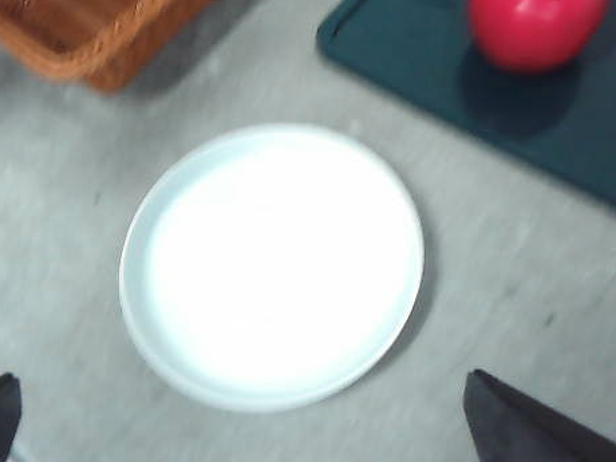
Vertical direction from the gripper axis to the tomato in wrist view: up
the tray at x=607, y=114 in-plane TCP correction: right: 22.1 cm / up: 1.3 cm
gripper lateral delta to the tomato: right: 16.7 cm
left or right from the fingertips to the plate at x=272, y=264: right
depth to the plate: 37.8 cm
